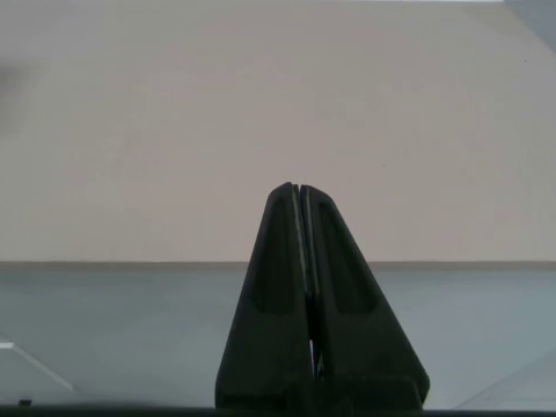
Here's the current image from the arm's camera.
Estimate the distance between the camera and point (8, 147). Use cm. 45.4
Depth estimate for point (350, 131), please. Use cm. 49.8
What's the 3D distance point (350, 131) to point (8, 147) in cm? 42.9
Pick the nearer of point (535, 313) and point (217, 243). point (217, 243)
